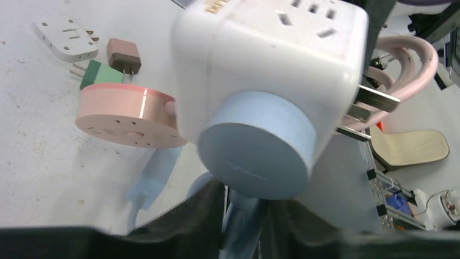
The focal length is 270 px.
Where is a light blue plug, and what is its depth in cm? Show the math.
Position in the image: (146, 189)
Opposite edges: (144, 167), (166, 181)
Apparent size = √((166 − 144)² + (181 − 167)²) = 26 px
Physical size ≈ 3.6 cm
Distance from the camera = focal length × physical size ÷ apparent size = 270 × 3.6 ÷ 26 = 37.4 cm
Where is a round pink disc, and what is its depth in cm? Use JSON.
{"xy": [121, 116], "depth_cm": 20.8}
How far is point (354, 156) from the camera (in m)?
0.837
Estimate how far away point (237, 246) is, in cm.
11.4
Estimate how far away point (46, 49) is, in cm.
34.8
